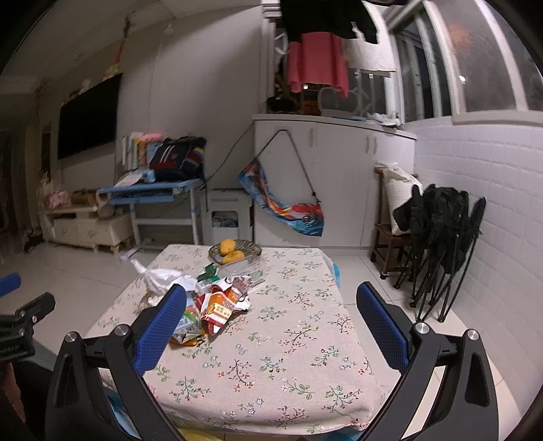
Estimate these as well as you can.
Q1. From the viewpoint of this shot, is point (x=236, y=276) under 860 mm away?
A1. yes

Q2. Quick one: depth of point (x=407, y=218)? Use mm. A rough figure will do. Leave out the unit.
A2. 972

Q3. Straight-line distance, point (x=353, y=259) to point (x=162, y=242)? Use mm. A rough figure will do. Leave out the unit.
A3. 1610

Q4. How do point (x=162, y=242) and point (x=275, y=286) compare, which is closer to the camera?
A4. point (x=275, y=286)

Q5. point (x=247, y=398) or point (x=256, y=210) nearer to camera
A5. point (x=247, y=398)

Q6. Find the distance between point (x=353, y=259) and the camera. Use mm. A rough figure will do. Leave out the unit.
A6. 1472

